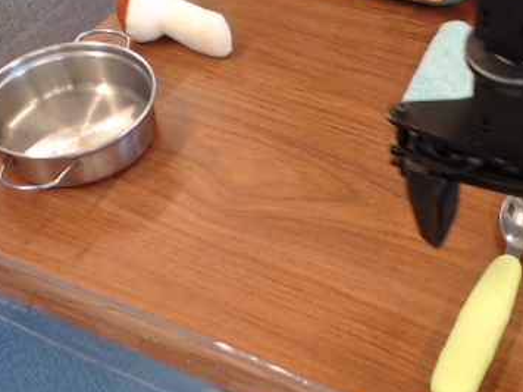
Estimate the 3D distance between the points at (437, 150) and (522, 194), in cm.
3.9
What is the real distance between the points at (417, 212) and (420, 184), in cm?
1.9
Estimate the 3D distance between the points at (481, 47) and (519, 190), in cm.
7.1
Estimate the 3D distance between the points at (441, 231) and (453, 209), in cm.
1.5
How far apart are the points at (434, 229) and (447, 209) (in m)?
0.011
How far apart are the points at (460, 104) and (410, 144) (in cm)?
2.7
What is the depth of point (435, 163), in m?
0.365
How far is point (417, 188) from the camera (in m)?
0.370
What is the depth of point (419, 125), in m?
0.355
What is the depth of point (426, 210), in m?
0.378
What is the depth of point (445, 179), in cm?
36.4
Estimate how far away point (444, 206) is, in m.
0.383
